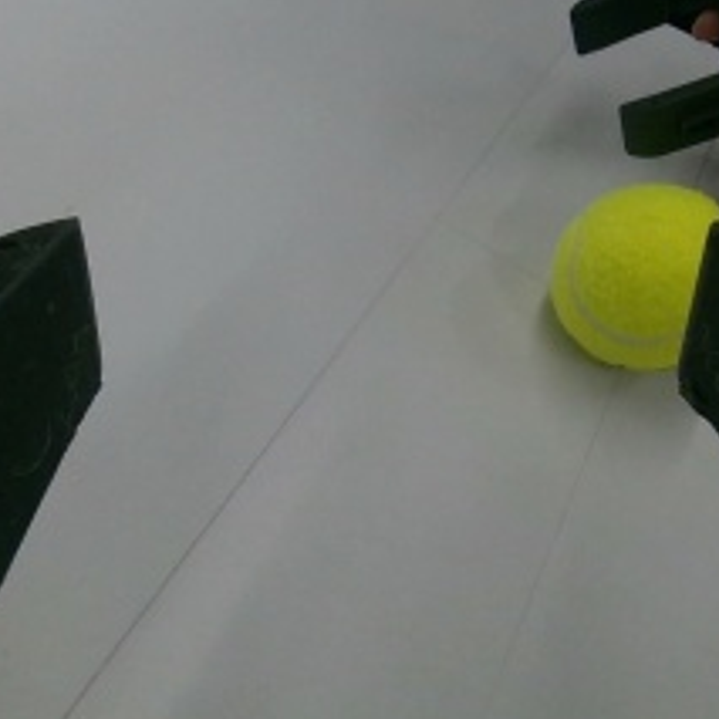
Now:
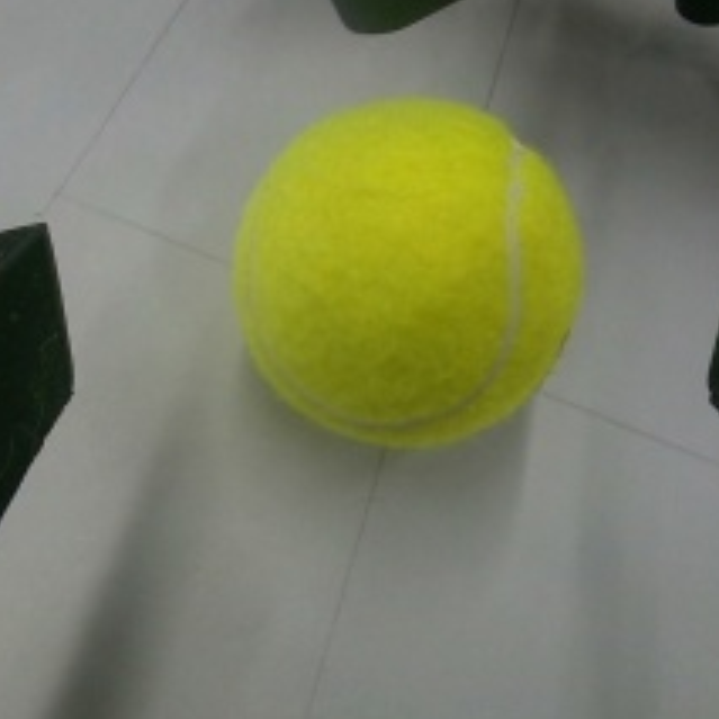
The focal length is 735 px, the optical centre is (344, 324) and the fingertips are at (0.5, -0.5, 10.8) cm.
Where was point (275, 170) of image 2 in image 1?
[580, 217]
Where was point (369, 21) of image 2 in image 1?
[643, 149]
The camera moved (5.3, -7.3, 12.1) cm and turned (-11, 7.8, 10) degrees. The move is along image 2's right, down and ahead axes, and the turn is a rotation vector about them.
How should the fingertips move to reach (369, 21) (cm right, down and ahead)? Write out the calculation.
Same point in image 1: (643, 149)
Lens distortion: small
Corrected for the turn = (643, 149) rotated by (11, -7.8, -10) degrees = (501, -41)
Parallax in x = 501 − 369 = 132 px
Pixels from centre = 501 − 344 = 157 px
Depth = (focal length × move right − pixels from centre × move ahead) ÷ parallax = (735 × 5.3 − 157 × 12.1) ÷ 132 = (3895.5 − 1899.7) ÷ 132 = 1995.8 ÷ 132 = 15.1 cm
Right of the camera = (x − centre x) × depth ÷ focal length = (369 − 344) × 15.1 ÷ 735 = 0.5 cm
Down from the camera = (y − centre y) × depth ÷ focal length = (21 − 324) × 15.1 ÷ 735 = -6.2 cm
Offset = (right, down, depth) − fingertips = (0.5, -6.2, 15.1) − (0.5, -0.5, 10.8) = (0.0, -5.7, 4.3) cm
Is that point where the fingertips would close? no
